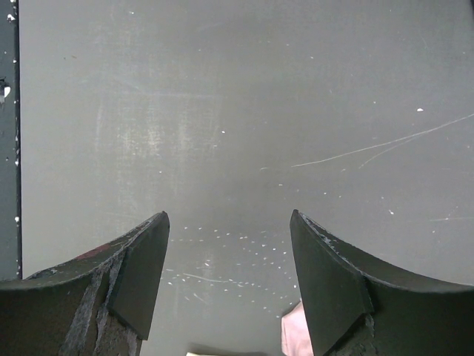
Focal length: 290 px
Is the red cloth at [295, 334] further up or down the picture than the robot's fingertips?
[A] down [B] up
A
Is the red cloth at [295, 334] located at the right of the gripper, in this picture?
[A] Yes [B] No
A
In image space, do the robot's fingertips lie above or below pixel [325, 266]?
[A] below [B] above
B
